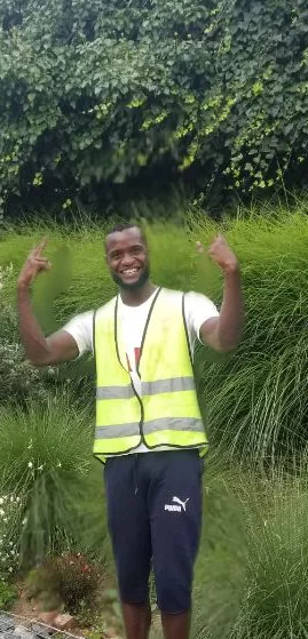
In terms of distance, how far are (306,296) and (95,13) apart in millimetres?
2085

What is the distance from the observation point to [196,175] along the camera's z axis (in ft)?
13.1

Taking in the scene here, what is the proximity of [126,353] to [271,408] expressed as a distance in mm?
2300

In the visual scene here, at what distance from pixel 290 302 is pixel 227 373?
51cm

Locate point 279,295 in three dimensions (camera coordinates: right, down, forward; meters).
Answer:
(0.66, -0.13, 4.75)

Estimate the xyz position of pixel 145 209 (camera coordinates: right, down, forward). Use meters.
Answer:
(-0.02, -0.30, 2.47)

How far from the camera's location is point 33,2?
20.8 feet

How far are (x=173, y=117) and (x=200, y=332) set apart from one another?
2053 mm

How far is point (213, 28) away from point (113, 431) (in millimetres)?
3244

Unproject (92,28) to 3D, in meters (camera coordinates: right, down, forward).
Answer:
(-0.36, -1.68, 5.21)

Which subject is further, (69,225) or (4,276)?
(4,276)

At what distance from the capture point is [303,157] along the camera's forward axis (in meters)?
6.02

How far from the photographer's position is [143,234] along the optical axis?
2.27m

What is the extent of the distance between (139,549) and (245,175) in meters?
3.42

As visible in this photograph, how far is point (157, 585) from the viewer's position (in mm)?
2366

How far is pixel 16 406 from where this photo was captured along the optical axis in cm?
541

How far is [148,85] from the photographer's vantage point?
13.0ft

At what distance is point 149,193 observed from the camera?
8.53ft

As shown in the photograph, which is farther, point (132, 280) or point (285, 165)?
point (285, 165)

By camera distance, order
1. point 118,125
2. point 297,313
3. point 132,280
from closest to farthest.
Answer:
point 132,280, point 118,125, point 297,313

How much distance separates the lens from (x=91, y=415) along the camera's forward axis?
15.8 feet

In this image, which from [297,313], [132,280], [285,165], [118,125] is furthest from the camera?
[285,165]
